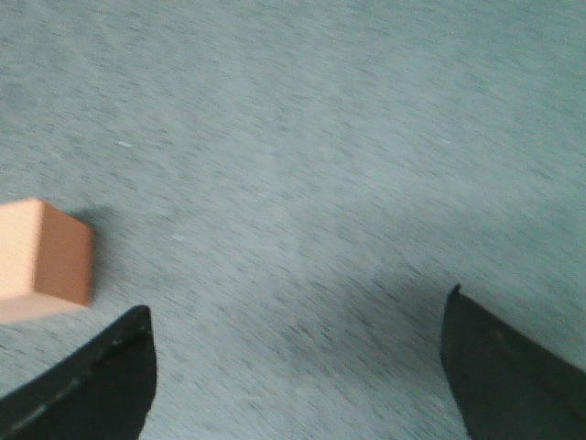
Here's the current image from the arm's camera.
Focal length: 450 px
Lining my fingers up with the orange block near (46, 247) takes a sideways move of 15.2cm left.
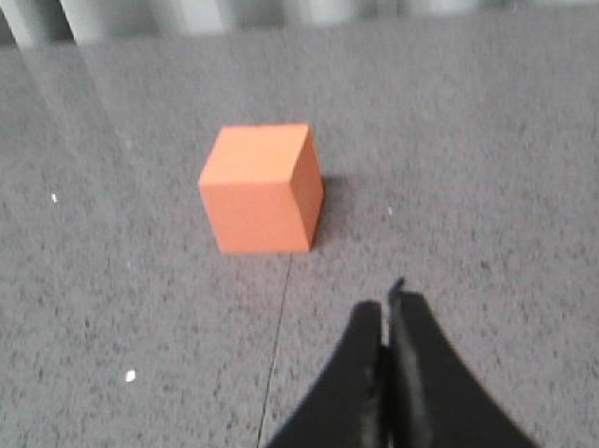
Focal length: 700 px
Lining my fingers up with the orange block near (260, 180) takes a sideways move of 7.6cm left.
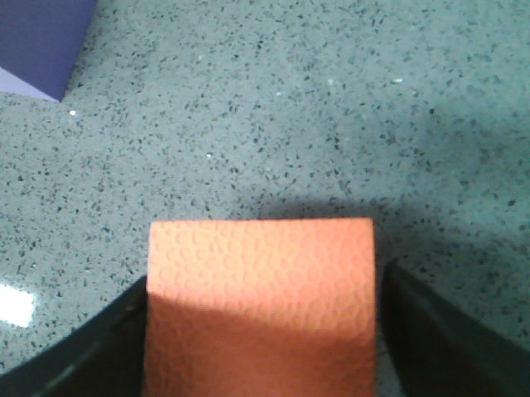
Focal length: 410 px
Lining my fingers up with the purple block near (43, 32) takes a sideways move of 10.6cm left.
